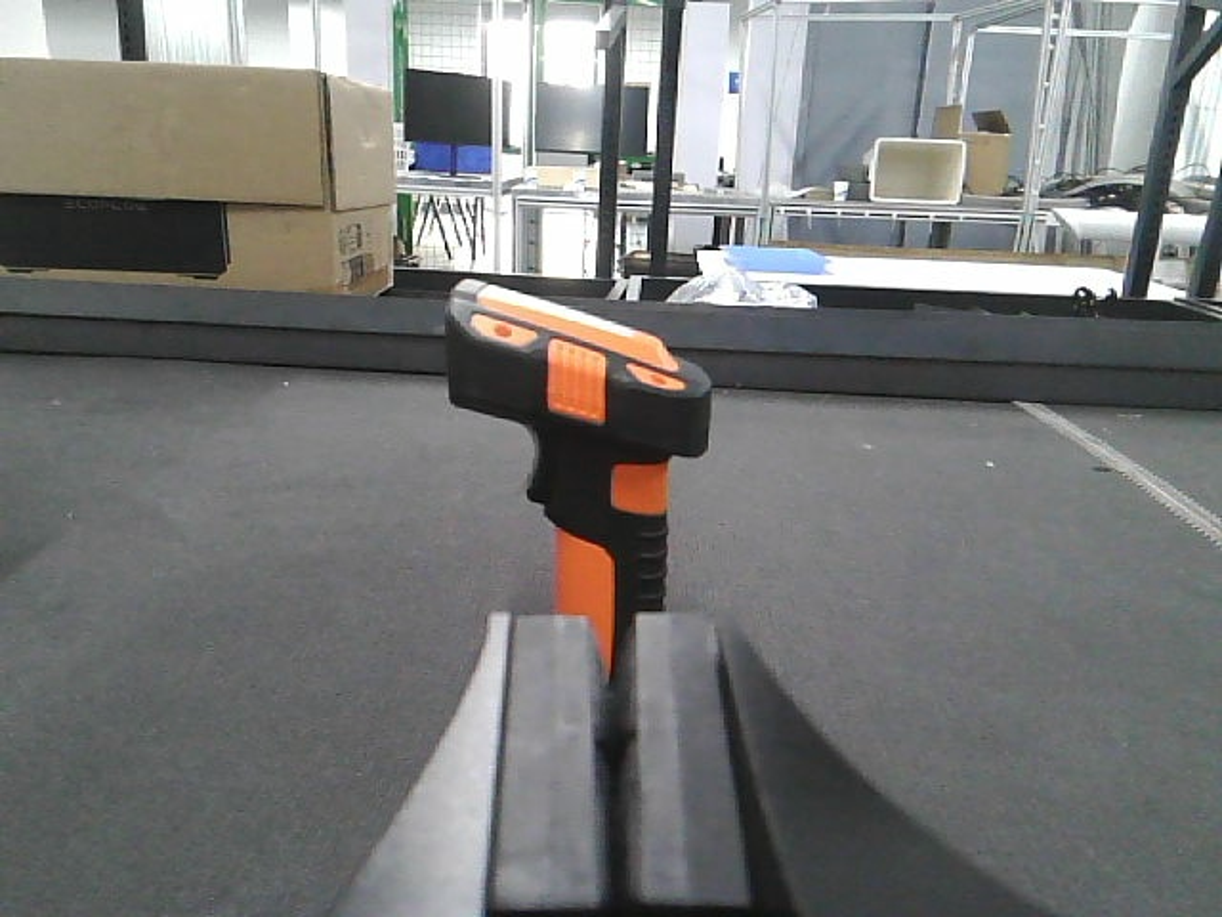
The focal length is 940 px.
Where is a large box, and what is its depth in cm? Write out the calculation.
Location: (155, 172)
Edges: (190, 283), (200, 66)
Size in the image = sqrt((200 - 190)^2 + (283 - 66)^2) = 217 px
True size ≈ 21.9 cm
Depth = focal length * true size / size in the image = 940 * 21.9 / 217 = 94.9 cm
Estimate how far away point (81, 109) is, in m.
0.945
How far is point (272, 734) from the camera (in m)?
0.396
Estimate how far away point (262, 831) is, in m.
0.342
